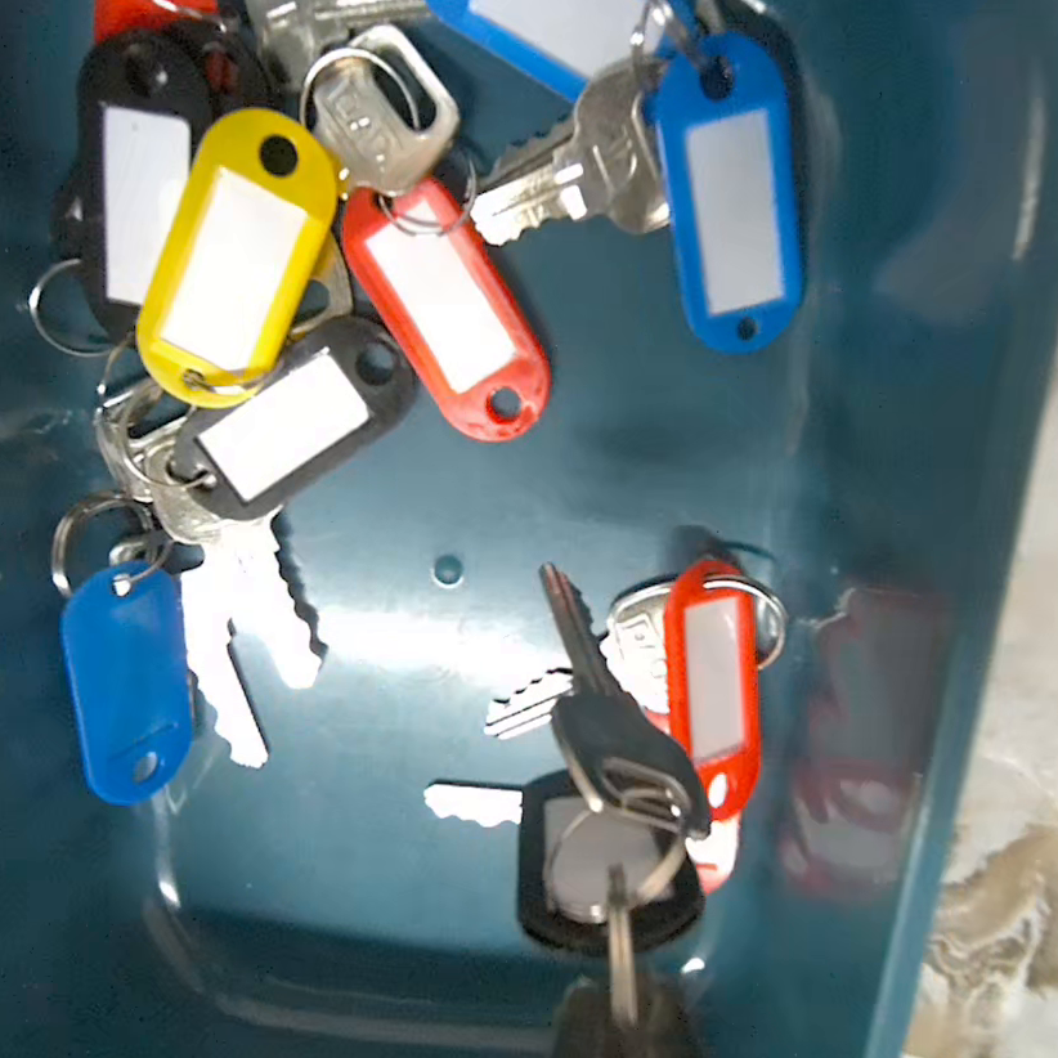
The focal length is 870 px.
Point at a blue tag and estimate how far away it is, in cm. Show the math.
Location: (125, 660)
Endpoints: (114, 566), (142, 801)
Size in pixels = √((142 - 114)² + (801 - 566)²) = 237 px
Real size ≈ 4.7 cm
Distance from the camera = focal length · real size / size in pixels = 870 · 4.7 / 237 = 17.3 cm
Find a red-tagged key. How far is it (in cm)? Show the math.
Location: (426, 274)
Endpoints: (397, 341), (497, 276)
Size in pixels = √((497 - 397)² + (341 - 276)²) = 119 px
Real size ≈ 2.1 cm
Distance from the camera = focal length · real size / size in pixels = 870 · 2.1 / 119 = 15.4 cm
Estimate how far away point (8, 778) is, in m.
0.157
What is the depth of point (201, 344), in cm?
15.0
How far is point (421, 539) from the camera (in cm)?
17.4
